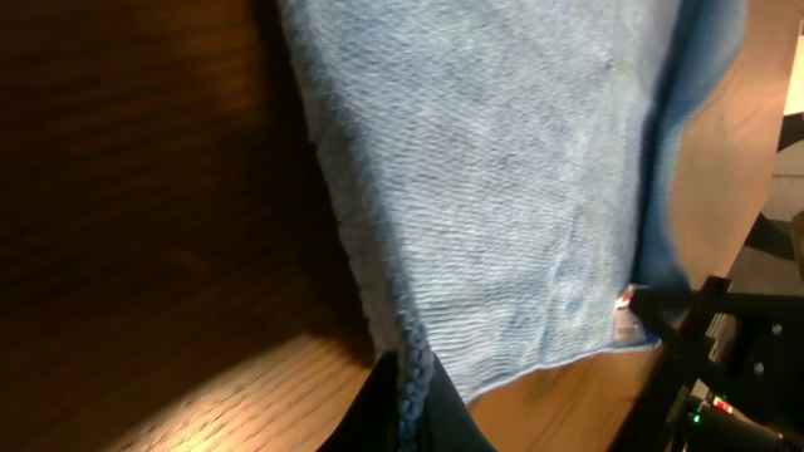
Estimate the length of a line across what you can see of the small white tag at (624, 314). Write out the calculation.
True size ≈ 3.1 cm
Opposite edges: (621, 295), (631, 345)
Size in pixels = √((631 − 621)² + (345 − 295)²) = 51 px
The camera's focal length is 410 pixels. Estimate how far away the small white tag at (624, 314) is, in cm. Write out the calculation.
Distance from the camera = focal length × true size ÷ size in pixels = 410 × 3.1 ÷ 51 = 24.9 cm
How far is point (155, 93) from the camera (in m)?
0.070
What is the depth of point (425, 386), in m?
0.074
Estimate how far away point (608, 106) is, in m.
0.187
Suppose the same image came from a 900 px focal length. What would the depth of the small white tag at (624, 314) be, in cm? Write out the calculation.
Distance from the camera = focal length × true size ÷ size in pixels = 900 × 3.1 ÷ 51 = 54.7 cm
